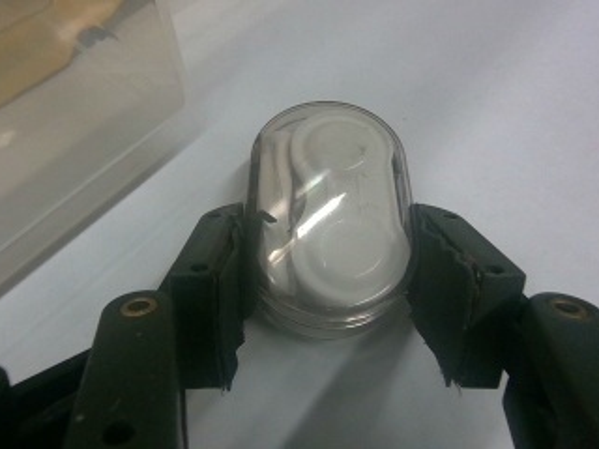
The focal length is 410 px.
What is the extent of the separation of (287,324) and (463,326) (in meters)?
0.042

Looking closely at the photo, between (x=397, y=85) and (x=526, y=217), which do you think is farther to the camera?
(x=397, y=85)

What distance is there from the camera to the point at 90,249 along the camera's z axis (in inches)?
4.57

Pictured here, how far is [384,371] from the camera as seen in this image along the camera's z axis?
0.334 feet

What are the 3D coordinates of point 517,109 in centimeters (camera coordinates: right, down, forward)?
(7.6, -4.0, 14.3)

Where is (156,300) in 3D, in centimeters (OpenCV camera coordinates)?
(-2.4, 1.3, 6.8)

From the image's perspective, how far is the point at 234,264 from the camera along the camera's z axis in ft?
0.267

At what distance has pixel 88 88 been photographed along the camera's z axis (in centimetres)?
14.6

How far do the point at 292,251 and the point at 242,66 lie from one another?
9.7cm

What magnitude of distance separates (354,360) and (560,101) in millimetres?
118

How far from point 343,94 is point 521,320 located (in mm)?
102

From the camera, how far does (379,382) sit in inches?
3.95

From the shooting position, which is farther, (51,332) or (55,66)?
(55,66)

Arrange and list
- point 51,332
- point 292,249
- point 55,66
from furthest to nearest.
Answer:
point 55,66, point 51,332, point 292,249

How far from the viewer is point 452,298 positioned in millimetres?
76

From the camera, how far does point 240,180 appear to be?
128 millimetres

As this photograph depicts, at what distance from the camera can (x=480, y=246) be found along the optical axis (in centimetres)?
7.7
